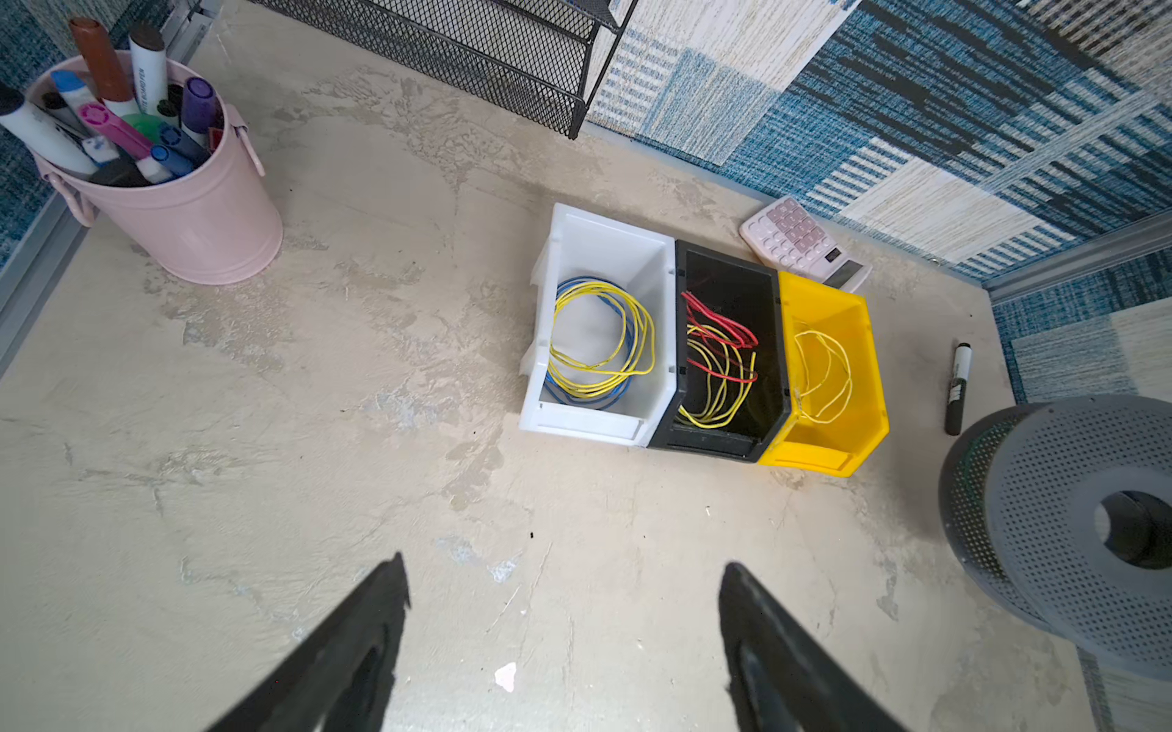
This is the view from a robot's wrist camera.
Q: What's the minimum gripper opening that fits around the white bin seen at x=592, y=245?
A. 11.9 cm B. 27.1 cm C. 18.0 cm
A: A. 11.9 cm
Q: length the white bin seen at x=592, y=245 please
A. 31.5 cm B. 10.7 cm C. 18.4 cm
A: C. 18.4 cm
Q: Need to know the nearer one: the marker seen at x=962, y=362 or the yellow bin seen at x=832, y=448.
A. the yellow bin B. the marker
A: A. the yellow bin
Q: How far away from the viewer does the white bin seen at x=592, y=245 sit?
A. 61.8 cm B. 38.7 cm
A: B. 38.7 cm
